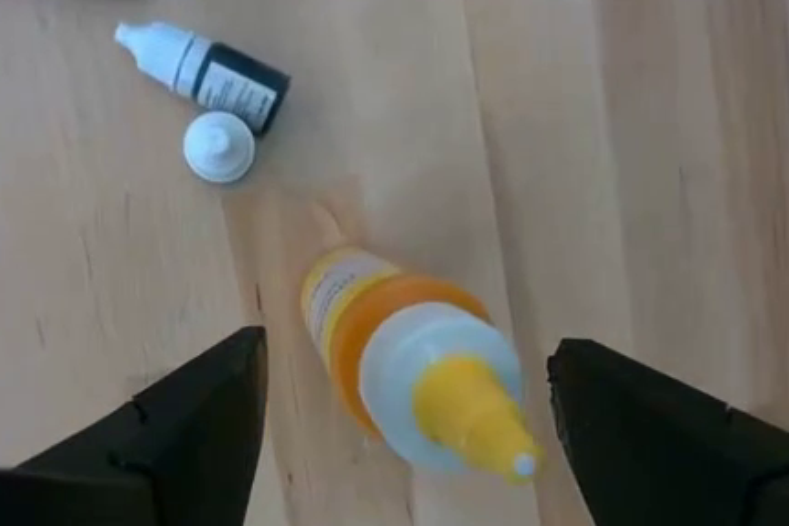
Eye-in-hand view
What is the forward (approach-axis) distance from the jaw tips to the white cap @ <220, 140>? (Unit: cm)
4.7 centimetres ahead.
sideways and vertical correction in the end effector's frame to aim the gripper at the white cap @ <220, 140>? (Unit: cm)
Shift 4.4 centimetres to the left and 3.2 centimetres up.
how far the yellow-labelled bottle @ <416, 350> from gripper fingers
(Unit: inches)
0.4 inches, roughly.
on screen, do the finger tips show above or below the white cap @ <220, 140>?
The finger tips appear below the white cap @ <220, 140> in the frame.
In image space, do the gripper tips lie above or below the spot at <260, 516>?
The gripper tips appear above the spot at <260, 516> in the picture.
